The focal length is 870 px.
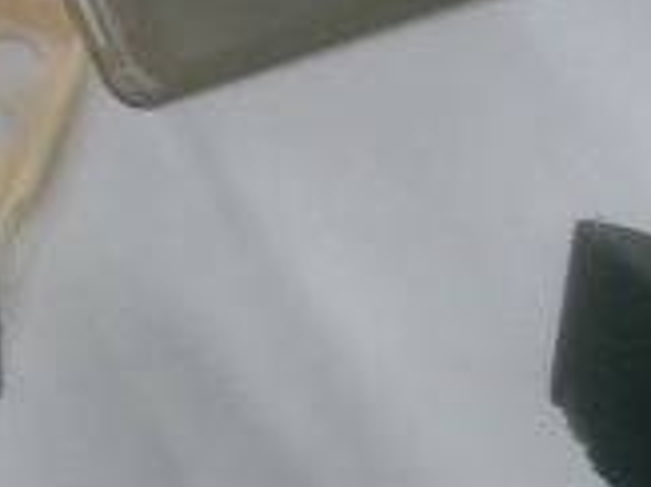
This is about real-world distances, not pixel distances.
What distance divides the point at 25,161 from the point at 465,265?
110mm

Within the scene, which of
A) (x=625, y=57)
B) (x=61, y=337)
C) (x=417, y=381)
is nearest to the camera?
(x=61, y=337)

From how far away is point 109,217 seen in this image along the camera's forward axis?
198mm

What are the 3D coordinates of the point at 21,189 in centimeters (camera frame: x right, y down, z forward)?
(-7.1, -1.2, 19.4)

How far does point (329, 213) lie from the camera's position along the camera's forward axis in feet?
0.71

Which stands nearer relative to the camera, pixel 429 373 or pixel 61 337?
pixel 61 337

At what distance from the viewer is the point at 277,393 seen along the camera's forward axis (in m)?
0.19

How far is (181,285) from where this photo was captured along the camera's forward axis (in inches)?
7.69

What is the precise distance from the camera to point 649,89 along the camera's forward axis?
0.888ft

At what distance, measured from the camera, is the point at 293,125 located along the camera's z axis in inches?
8.90

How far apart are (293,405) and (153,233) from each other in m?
0.05

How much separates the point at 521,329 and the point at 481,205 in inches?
1.33

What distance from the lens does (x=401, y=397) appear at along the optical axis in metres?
0.20

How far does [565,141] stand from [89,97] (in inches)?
5.14

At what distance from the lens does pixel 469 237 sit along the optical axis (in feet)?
0.74

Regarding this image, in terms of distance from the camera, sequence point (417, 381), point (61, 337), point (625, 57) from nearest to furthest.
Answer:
point (61, 337)
point (417, 381)
point (625, 57)

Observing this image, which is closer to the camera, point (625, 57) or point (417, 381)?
point (417, 381)

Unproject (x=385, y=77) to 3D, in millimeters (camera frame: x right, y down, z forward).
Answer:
(16, -46, 243)

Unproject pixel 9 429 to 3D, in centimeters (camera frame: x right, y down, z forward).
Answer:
(-6.4, 3.8, 16.9)

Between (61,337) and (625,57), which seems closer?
(61,337)

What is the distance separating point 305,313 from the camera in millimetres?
202

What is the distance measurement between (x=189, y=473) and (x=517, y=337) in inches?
3.38
